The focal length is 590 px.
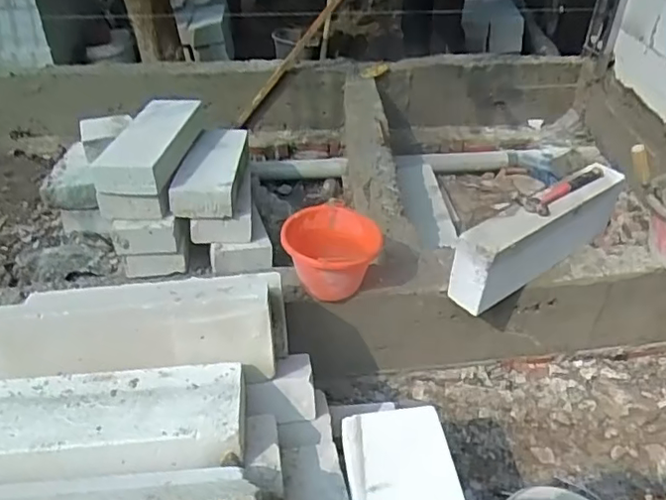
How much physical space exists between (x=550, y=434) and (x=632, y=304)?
0.422 meters

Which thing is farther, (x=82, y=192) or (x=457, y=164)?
(x=457, y=164)

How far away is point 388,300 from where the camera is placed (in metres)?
1.463

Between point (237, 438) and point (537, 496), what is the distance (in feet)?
2.170

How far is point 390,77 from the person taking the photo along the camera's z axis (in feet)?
7.670

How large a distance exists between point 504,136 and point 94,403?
6.852 feet

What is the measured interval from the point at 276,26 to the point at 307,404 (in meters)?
2.043

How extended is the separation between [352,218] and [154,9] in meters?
1.500

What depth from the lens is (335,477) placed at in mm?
1195

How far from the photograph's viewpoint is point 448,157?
2493 millimetres

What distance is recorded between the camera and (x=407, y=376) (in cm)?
164.7

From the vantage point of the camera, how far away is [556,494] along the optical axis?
1.246m

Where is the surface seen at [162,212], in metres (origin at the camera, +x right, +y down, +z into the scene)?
(-0.508, -0.110, 1.750)

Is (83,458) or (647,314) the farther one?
(647,314)

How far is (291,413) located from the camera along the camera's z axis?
1249 millimetres

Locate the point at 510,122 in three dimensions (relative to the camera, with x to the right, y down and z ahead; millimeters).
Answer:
(793, -568, 2626)

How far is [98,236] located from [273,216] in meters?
0.627

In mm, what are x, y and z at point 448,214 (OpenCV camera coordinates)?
(423, -129, 2156)

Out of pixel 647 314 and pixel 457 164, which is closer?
pixel 647 314

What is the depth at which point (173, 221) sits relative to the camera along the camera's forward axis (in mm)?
1743

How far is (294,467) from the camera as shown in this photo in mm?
1201

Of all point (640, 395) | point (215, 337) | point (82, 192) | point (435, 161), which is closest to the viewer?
point (215, 337)

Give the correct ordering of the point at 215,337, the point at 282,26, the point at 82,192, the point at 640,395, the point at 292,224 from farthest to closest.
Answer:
the point at 282,26 > the point at 82,192 > the point at 640,395 > the point at 292,224 > the point at 215,337
